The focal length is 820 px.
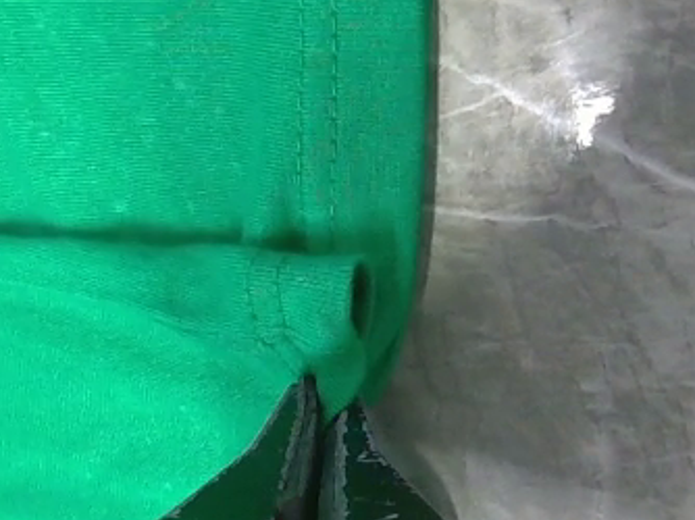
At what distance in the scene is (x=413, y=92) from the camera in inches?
5.06

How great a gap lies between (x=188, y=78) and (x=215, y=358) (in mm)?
53

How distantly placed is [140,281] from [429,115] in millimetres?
69

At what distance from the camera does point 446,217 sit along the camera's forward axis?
5.23 inches

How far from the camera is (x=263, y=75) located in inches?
5.53

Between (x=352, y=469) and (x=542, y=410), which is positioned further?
(x=542, y=410)

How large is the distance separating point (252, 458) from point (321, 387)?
1.60 inches

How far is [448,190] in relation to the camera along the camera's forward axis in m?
0.131

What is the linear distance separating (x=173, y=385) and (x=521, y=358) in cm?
7.3

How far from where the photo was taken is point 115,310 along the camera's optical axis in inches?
6.60

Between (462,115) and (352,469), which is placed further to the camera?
(462,115)

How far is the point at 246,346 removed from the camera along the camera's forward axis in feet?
0.506

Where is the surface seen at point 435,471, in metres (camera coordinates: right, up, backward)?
(0.016, -0.039, -0.148)

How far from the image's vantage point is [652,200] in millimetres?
117

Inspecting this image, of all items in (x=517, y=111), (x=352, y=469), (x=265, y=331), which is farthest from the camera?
(x=265, y=331)

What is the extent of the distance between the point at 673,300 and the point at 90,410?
12.7 centimetres

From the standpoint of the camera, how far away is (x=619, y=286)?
123 millimetres

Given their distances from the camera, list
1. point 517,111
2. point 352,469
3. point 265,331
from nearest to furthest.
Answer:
point 352,469, point 517,111, point 265,331

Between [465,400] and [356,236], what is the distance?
0.034m

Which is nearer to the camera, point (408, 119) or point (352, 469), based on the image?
point (352, 469)

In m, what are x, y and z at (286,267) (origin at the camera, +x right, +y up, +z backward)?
(-0.011, -0.001, -0.146)

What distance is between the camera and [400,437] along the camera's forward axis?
150 millimetres

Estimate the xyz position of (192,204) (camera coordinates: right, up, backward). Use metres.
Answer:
(-0.029, 0.010, -0.156)
